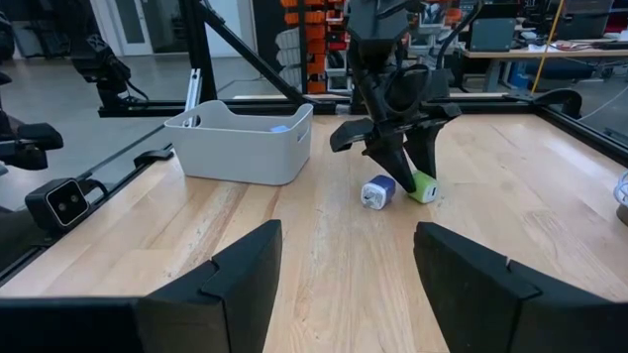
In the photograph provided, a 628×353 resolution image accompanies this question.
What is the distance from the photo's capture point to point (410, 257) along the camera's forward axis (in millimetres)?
318

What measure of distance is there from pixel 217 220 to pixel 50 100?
14.691 feet

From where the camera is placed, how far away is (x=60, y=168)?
2131 millimetres

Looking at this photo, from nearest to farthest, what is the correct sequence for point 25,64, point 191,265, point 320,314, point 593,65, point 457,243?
1. point 457,243
2. point 320,314
3. point 191,265
4. point 593,65
5. point 25,64

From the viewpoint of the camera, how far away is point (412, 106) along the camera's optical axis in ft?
1.201

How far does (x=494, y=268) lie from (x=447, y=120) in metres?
0.381

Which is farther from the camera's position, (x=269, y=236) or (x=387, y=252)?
(x=387, y=252)

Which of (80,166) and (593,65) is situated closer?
(80,166)

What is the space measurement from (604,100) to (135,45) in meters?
5.872

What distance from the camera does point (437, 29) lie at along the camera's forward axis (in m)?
2.684

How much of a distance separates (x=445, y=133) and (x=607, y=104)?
3.597 m

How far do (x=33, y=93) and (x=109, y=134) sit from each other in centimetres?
226.2

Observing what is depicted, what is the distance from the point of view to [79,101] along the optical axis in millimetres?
3597

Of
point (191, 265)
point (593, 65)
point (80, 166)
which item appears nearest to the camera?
point (191, 265)

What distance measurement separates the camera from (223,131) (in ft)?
1.412

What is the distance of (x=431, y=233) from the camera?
0.300ft

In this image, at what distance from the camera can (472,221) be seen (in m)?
0.367

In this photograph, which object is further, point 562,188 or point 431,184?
point 562,188

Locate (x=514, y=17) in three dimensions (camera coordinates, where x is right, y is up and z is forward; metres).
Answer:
(1.491, 1.182, 2.360)

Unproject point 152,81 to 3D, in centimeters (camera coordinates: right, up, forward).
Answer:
(-170.1, 99.4, 336.3)

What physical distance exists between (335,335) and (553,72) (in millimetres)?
3818

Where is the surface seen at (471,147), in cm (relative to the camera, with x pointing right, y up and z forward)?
(28.1, 5.2, 56.8)

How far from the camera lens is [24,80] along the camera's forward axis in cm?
461.8
